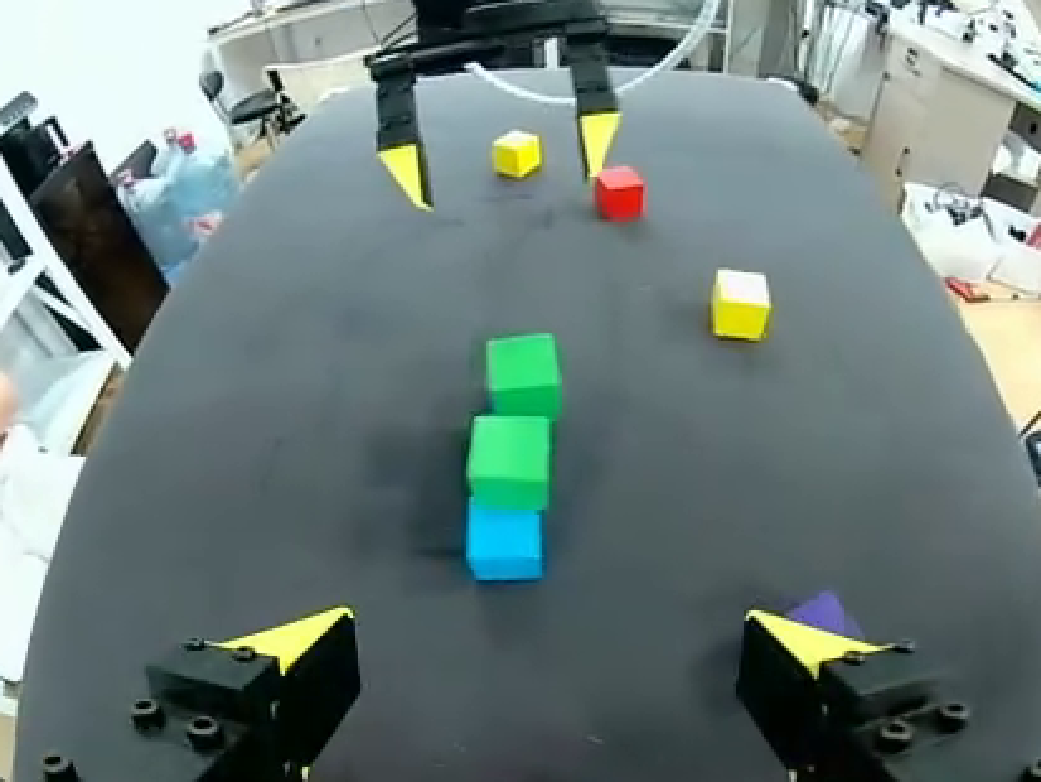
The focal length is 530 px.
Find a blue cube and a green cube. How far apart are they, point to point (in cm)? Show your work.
Blue cube: pixel (502, 538), depth ≈ 22.1 cm
Green cube: pixel (507, 462), depth ≈ 21.0 cm
Gap across the image ≈ 3.3 cm
Depth gap = 22.1 - 21.0 = 1.1 cm
Straight-line distance = √(gap across the image² + depth gap²) = √(3.3² + 1.1²) = 3.5 cm
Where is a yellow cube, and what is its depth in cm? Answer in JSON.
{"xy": [742, 306], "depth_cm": 29.9}
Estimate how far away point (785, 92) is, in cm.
58.4
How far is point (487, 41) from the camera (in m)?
0.235
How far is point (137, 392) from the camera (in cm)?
32.2
